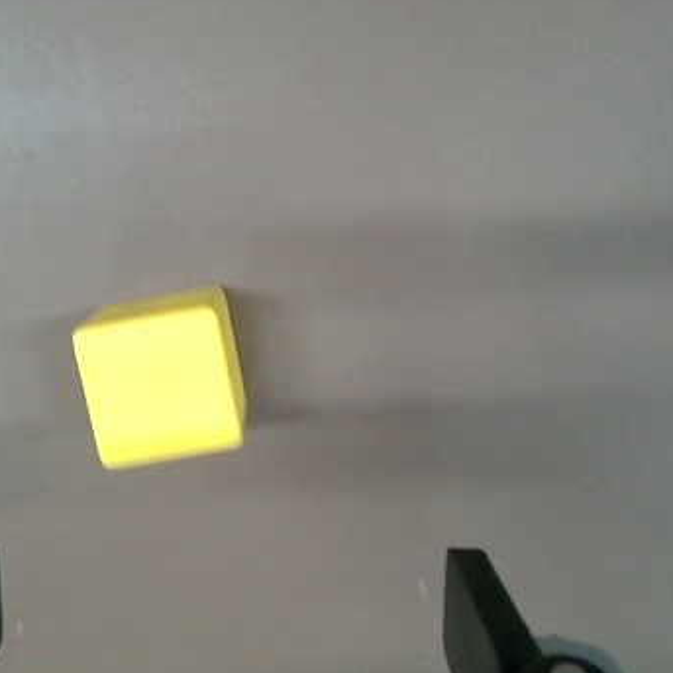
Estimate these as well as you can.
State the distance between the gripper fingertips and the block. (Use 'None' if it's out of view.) About 0.100 m
